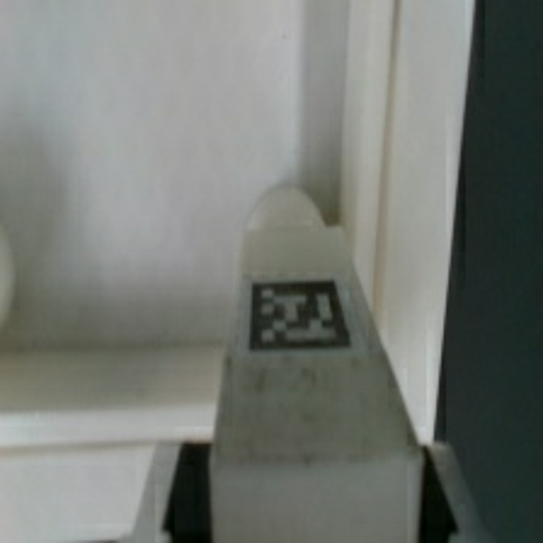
Query: Camera distance of pixel [25, 459] (inches)?
Result: 4.8
Query: Camera distance of pixel [35, 425] (inches)?
Result: 4.7
Query: Camera distance of pixel [149, 127] (inches)?
Result: 5.1
Query: Camera distance of pixel [207, 420] (inches)?
Result: 4.9
Query: Camera distance of pixel [529, 267] (inches)?
Result: 5.9
Query: Camera distance of pixel [185, 112] (inches)?
Result: 5.1
